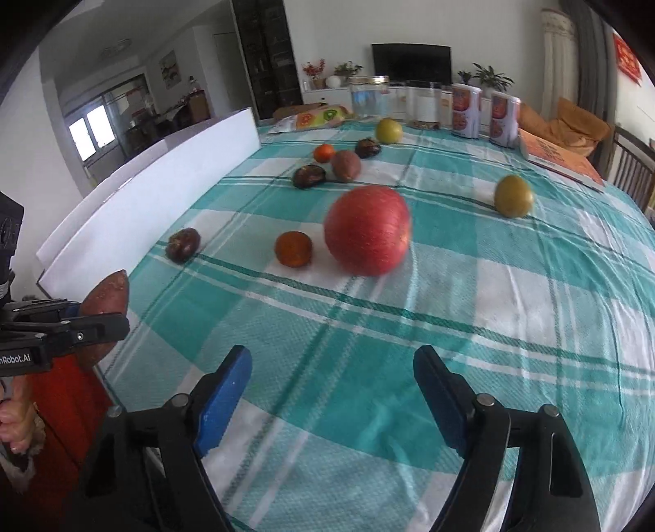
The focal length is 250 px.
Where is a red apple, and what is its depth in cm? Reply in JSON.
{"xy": [367, 226], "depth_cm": 15.3}
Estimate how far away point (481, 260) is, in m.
0.19
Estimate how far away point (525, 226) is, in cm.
21.3
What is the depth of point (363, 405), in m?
0.13
